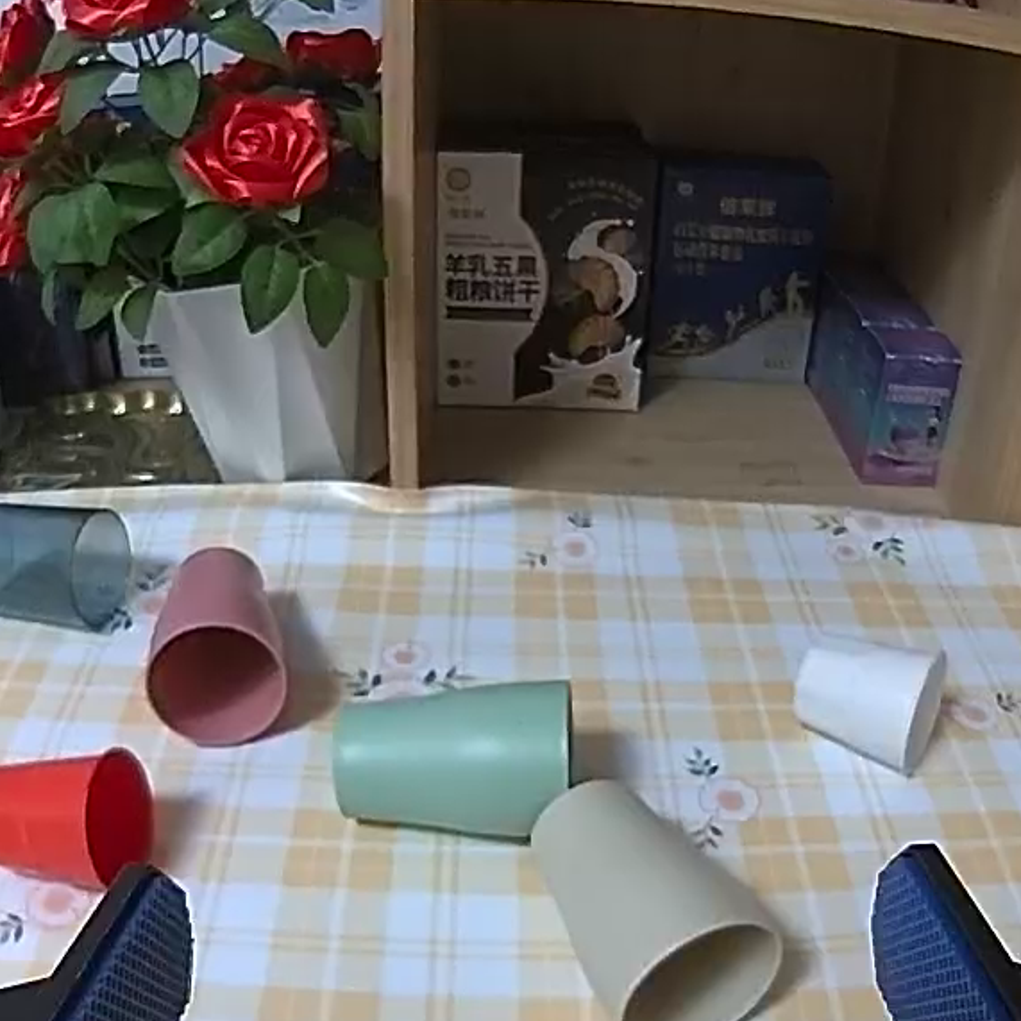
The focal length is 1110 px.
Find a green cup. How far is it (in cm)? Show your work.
Pixel: (474, 759)
Edge pixels: (333, 761), (569, 761)
Size in the image = 569 - 333 = 236 px
Actual size ≈ 10.5 cm
Distance from the camera = focal length * actual size / size in the image = 1110 * 10.5 / 236 = 49.4 cm
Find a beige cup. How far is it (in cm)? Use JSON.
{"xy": [675, 945], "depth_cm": 37.8}
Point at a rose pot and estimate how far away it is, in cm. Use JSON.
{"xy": [276, 403], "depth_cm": 71.0}
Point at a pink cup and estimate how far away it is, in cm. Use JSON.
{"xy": [217, 678], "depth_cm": 57.6}
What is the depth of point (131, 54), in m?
0.529
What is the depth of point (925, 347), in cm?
79.9
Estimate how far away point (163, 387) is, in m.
0.957
